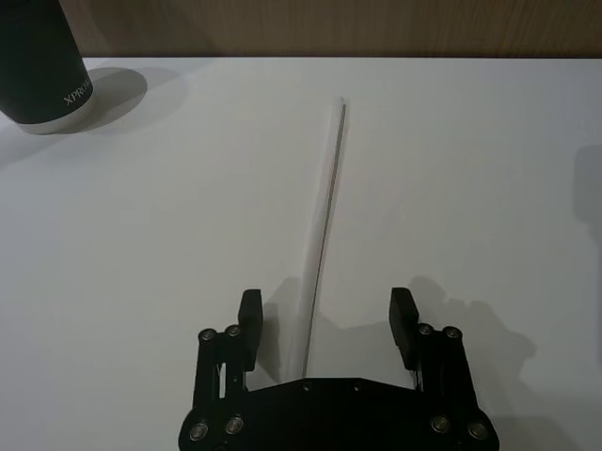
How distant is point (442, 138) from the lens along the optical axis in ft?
0.88

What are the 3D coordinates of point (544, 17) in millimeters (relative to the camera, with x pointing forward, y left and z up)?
(295, -194, 168)

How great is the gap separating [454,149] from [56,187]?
0.896 ft

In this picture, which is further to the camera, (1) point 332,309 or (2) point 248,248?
(2) point 248,248

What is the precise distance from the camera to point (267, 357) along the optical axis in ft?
0.58

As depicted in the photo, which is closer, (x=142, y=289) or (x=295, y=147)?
(x=142, y=289)

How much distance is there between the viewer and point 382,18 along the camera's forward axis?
306 mm

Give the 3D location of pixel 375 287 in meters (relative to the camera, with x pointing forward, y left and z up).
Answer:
(0.197, -0.039, -0.033)

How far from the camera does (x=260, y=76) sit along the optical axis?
318mm

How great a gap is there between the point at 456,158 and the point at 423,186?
38 millimetres

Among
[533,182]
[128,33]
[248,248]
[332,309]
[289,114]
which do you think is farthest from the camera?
[128,33]

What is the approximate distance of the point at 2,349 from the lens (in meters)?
0.18

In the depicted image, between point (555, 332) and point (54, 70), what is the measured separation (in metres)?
0.34

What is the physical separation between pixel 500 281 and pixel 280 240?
0.12 meters

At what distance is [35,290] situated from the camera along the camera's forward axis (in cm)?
19.9

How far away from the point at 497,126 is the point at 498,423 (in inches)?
8.13

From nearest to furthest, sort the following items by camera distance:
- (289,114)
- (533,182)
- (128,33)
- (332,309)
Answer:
(332,309), (533,182), (289,114), (128,33)

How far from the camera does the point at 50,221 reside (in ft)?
0.75

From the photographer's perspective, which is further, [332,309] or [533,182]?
[533,182]

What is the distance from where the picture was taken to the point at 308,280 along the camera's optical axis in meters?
0.20

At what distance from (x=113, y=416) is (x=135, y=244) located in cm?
9.2

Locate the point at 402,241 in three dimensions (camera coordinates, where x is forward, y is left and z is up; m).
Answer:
(0.214, -0.057, -0.009)

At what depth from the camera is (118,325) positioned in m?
0.19
